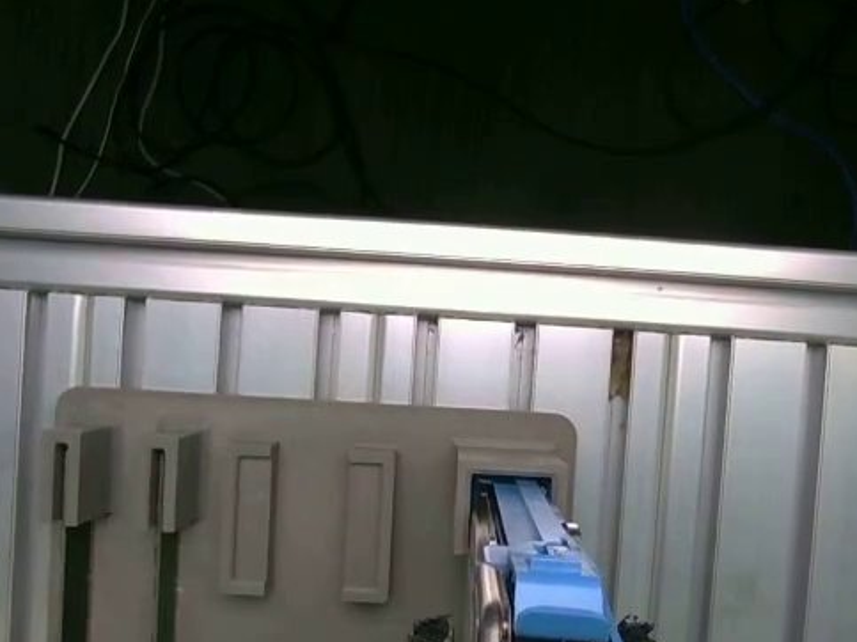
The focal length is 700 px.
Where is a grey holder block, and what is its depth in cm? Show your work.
Pixel: (368, 550)
Endpoints: (365, 602), (372, 448)
Apparent size = √((372 − 365)² + (602 − 448)²) = 154 px
Actual size ≈ 5.9 cm
Depth = focal length × actual size ÷ apparent size = 700 × 5.9 ÷ 154 = 26.8 cm
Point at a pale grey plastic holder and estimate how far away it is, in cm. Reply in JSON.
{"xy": [252, 548], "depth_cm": 26.9}
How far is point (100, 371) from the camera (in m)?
0.283
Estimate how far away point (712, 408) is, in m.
0.287
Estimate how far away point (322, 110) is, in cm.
109.8
